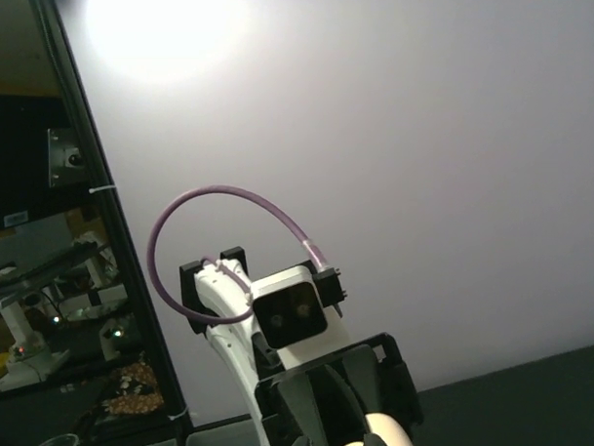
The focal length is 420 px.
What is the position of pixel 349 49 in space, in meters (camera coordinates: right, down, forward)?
(0.094, -0.305, 0.736)

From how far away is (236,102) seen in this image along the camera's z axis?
2.460 feet

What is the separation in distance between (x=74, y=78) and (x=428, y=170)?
0.639 meters

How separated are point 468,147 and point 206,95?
487mm

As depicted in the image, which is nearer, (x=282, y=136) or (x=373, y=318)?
(x=282, y=136)

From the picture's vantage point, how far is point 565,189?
79.2 cm

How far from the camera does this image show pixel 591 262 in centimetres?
81.9

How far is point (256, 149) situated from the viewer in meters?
0.766

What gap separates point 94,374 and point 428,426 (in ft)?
3.150

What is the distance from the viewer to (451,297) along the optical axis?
2.697ft

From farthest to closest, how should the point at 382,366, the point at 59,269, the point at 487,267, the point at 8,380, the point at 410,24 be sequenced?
the point at 8,380, the point at 59,269, the point at 487,267, the point at 410,24, the point at 382,366

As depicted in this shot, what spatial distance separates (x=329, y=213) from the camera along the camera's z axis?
0.789 metres

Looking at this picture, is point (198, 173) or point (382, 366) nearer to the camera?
point (382, 366)

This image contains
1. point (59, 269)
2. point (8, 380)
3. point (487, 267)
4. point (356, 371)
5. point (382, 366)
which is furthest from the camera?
point (8, 380)

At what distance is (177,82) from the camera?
742 mm

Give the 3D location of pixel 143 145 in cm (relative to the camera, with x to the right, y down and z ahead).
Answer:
(-26.8, -13.6, 76.3)

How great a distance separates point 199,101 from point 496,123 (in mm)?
545

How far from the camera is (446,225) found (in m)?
0.797

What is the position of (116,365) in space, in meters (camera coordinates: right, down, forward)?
(-0.509, 0.405, 1.232)

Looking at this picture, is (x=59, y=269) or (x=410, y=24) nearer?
(x=410, y=24)

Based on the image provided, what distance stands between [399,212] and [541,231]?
296mm

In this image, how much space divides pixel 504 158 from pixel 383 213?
255 mm

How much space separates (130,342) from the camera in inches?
50.39
